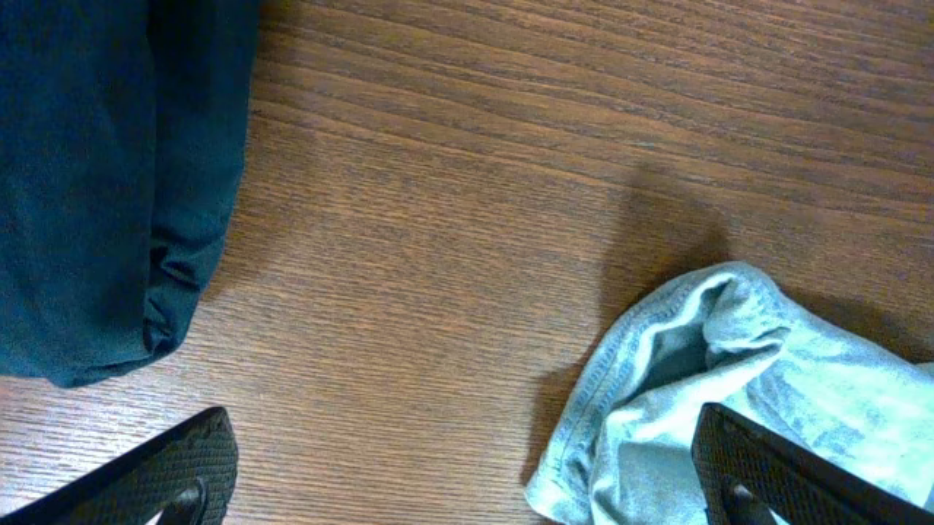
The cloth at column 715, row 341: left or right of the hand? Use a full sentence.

Aligning the TCP with the cloth at column 715, row 341 requires a shift to the right.

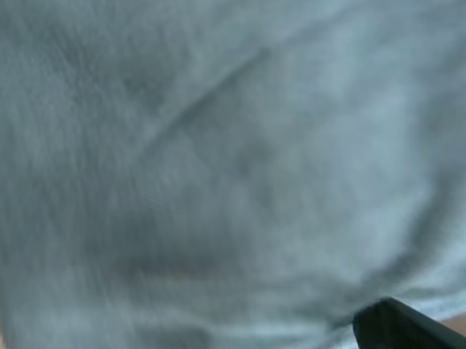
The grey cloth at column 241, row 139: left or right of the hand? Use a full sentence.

Aligning the TCP with the grey cloth at column 241, row 139 requires a shift to the right.

